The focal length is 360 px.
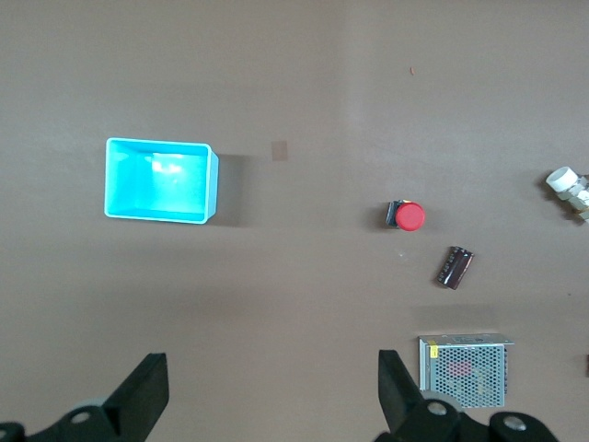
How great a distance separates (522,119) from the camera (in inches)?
20.93

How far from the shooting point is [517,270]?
0.55 metres

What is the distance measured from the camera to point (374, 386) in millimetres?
571

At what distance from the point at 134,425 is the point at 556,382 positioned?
66.9 cm

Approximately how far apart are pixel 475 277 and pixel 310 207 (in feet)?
0.92

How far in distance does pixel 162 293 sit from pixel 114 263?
0.09 m

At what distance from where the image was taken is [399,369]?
0.13 meters

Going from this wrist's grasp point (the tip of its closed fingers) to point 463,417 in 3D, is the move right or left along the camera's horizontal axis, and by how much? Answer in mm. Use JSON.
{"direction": "right", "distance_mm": 58}

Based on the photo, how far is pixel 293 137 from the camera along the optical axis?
543 millimetres

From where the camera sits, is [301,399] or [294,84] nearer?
[294,84]

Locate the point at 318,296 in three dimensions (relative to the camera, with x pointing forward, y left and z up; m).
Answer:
(0.561, -0.034, -0.112)

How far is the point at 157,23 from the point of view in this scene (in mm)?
534

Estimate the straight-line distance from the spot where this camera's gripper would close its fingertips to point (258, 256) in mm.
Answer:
398

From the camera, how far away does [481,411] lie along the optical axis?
0.57 m

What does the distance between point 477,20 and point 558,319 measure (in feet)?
1.55

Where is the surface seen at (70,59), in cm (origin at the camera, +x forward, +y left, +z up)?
(54.2, 34.8, 25.4)

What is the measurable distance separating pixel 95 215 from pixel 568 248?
2.426 ft

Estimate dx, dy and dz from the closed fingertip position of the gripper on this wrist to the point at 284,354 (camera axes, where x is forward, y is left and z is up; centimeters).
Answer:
(40.6, 1.0, -14.6)

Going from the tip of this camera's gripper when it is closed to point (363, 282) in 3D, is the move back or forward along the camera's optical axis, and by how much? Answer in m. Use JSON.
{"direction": "forward", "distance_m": 0.394}

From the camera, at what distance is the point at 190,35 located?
0.53m

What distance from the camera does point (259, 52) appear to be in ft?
1.75

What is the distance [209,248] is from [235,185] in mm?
106

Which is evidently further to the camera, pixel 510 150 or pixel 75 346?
pixel 75 346

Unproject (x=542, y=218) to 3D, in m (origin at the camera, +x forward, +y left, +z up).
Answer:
(0.543, -0.376, 0.010)

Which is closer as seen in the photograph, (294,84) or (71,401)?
(294,84)
